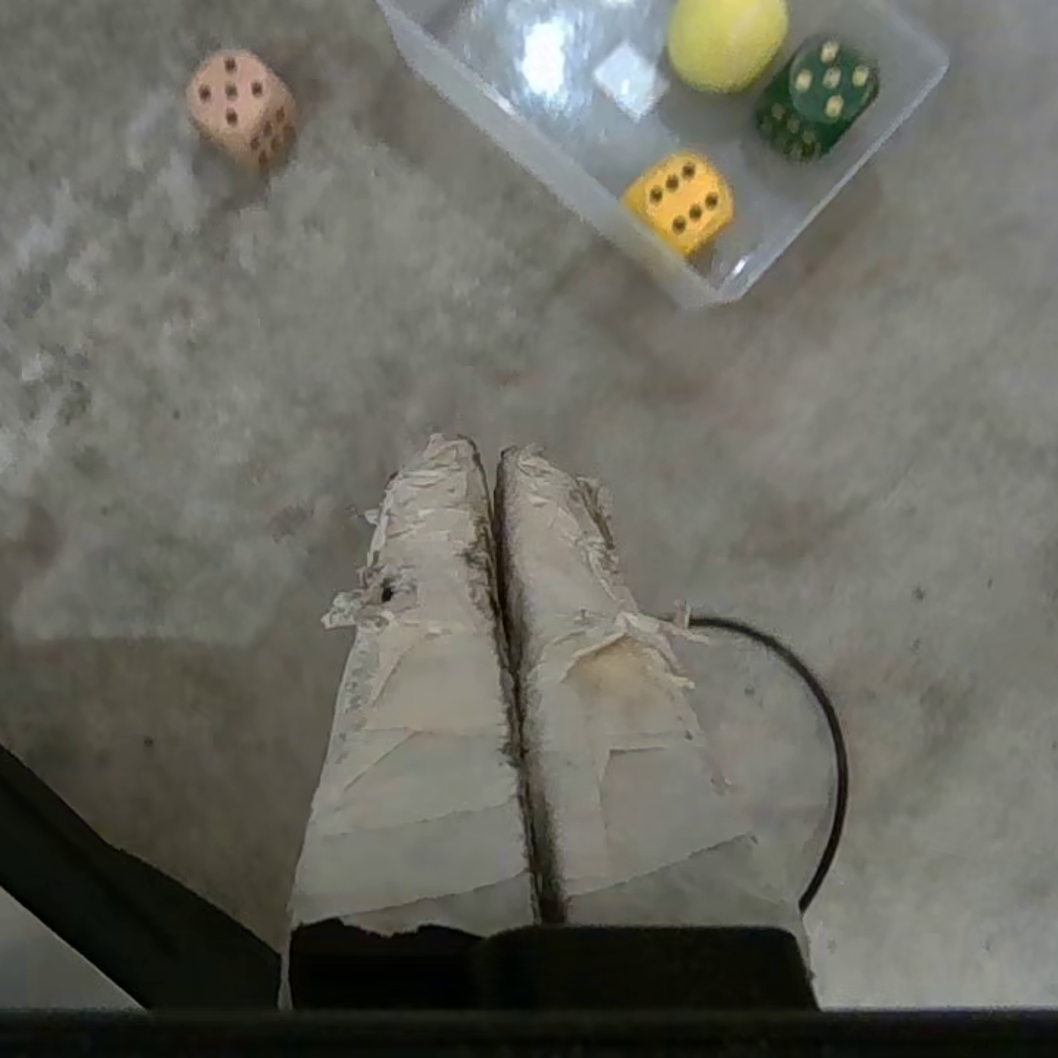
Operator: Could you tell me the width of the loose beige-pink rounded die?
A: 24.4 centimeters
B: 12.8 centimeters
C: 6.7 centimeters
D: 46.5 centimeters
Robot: C
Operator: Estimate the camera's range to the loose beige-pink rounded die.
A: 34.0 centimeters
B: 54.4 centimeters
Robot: B
